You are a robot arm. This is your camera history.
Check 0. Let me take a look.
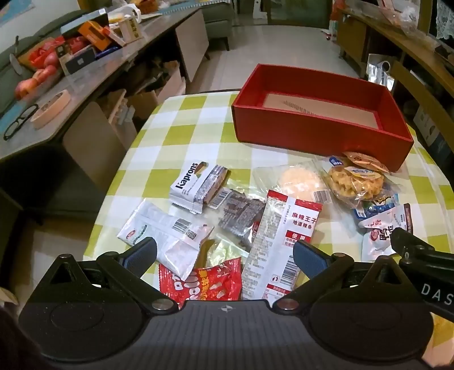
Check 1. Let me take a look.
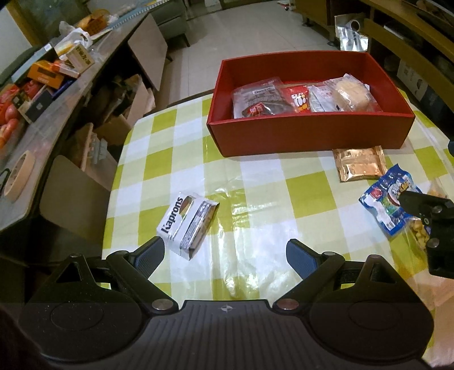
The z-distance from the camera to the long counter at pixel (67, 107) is 0.318 meters.
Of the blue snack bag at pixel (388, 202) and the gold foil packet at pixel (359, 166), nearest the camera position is the blue snack bag.
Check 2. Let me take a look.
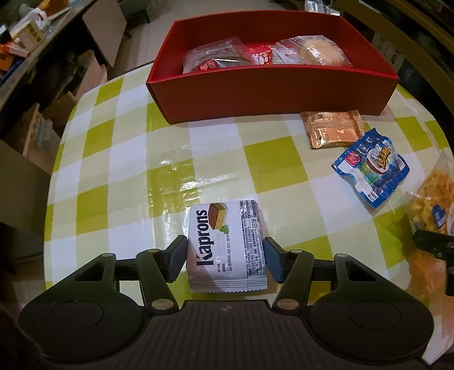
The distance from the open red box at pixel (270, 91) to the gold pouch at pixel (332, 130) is 0.080 meters.
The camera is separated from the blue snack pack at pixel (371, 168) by 0.177 meters.
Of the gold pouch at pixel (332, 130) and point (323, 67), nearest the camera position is point (323, 67).
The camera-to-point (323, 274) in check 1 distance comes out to 0.076 meters.
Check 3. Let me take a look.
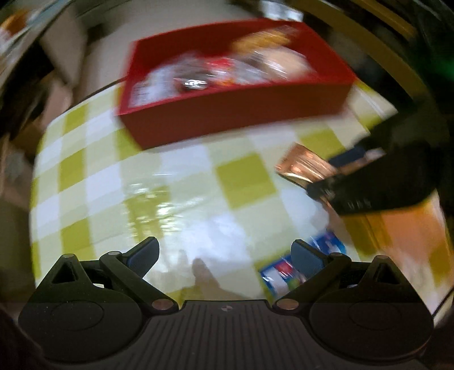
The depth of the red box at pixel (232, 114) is 0.220 meters.
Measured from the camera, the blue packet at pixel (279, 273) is 0.186 meters away.
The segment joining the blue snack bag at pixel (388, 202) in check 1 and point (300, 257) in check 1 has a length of 0.173 meters.
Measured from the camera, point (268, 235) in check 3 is 0.204 meters away.
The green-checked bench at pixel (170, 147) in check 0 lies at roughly 0.361 meters from the camera.
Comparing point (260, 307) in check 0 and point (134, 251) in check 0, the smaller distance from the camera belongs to point (260, 307) in check 0.
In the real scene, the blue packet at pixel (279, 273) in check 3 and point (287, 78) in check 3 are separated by 0.222 meters, point to point.
